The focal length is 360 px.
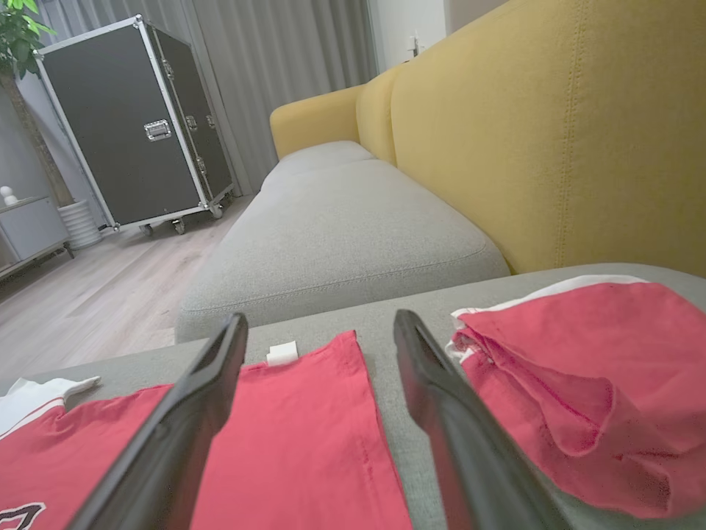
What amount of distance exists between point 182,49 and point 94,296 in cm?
198.2

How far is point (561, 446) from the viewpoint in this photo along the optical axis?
0.531ft

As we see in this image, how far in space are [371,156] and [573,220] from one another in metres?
1.291

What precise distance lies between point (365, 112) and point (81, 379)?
6.428ft

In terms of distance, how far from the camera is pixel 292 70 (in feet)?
10.712

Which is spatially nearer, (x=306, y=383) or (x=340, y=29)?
(x=306, y=383)

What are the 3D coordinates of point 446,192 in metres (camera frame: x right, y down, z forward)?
(0.219, -0.171, 0.907)

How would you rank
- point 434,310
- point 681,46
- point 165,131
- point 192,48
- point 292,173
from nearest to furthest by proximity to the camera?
1. point 434,310
2. point 681,46
3. point 292,173
4. point 165,131
5. point 192,48

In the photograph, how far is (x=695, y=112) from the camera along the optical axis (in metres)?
0.444

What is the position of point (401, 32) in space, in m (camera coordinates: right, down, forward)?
(0.283, -1.375, 2.269)

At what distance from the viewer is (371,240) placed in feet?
2.031

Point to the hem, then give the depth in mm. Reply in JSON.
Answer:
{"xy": [301, 433], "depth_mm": 224}

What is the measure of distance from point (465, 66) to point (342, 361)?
25.59 inches

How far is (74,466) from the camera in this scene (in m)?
0.221

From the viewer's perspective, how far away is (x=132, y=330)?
1.265m

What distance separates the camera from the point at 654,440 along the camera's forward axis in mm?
154

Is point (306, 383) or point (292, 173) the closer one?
point (306, 383)

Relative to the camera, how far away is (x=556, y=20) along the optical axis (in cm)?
46.3
